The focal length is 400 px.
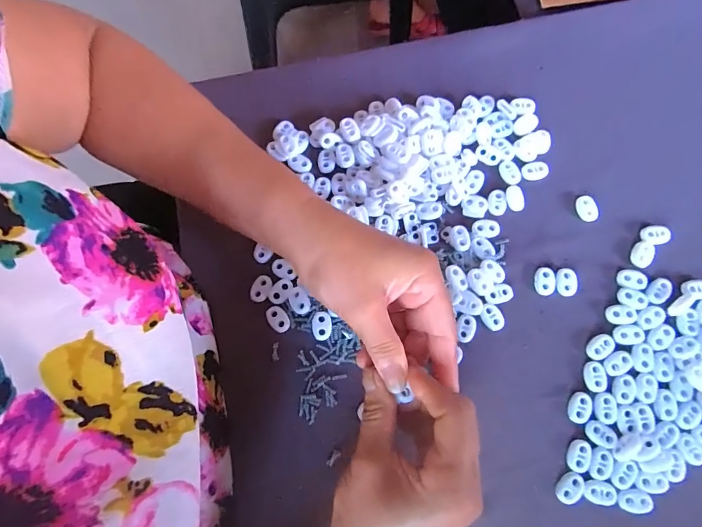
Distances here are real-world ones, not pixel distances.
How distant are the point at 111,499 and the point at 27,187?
0.136 meters

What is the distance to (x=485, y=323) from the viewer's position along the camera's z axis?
32.1 cm

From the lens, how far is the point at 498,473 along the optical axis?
0.299 metres

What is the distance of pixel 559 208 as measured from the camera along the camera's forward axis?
13.66 inches

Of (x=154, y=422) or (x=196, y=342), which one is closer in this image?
(x=154, y=422)

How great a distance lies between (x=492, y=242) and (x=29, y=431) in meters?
0.318

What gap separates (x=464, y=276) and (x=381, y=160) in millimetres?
122

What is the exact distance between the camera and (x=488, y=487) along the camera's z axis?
0.974ft

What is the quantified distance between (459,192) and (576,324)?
0.467 feet

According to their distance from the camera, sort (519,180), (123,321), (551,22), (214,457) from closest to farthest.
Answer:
(123,321) < (214,457) < (519,180) < (551,22)

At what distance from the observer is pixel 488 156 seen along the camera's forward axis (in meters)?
0.356

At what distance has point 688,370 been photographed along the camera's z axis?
30.4 centimetres

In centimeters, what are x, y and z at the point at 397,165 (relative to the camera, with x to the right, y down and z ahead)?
(4.0, -8.4, 34.3)

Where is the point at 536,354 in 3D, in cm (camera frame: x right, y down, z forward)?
(14.7, 7.2, 31.7)

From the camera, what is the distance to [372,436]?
9.18 inches

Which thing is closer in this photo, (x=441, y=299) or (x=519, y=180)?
(x=441, y=299)

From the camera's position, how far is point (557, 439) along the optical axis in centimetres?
29.9

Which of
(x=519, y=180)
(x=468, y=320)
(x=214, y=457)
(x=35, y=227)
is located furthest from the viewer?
(x=519, y=180)

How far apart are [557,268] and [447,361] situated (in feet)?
0.499

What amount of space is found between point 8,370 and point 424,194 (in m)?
0.290

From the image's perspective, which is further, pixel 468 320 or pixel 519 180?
pixel 519 180

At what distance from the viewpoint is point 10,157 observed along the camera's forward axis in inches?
6.36

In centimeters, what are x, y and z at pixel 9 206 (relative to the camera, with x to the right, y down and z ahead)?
(-12.8, -2.1, 14.9)
